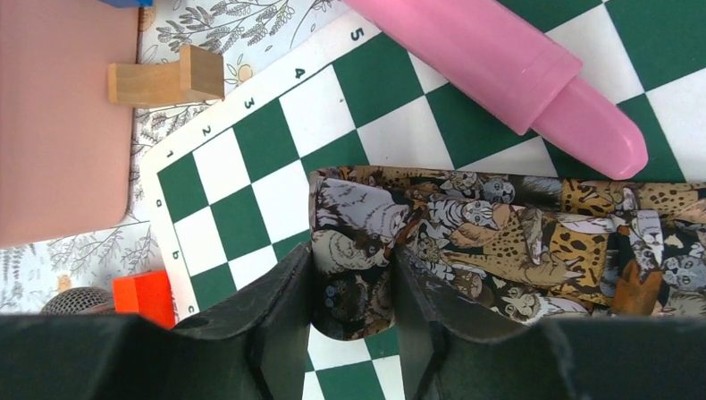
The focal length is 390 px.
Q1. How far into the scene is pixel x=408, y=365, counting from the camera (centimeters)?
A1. About 9.5 cm from the camera.

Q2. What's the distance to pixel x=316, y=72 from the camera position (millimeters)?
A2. 200 mm.

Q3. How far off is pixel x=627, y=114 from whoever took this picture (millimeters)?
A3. Estimated at 140 mm.

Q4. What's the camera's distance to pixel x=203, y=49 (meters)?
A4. 0.217 m or so.

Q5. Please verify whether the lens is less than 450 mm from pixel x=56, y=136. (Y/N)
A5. Y

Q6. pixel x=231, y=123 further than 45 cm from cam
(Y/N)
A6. N

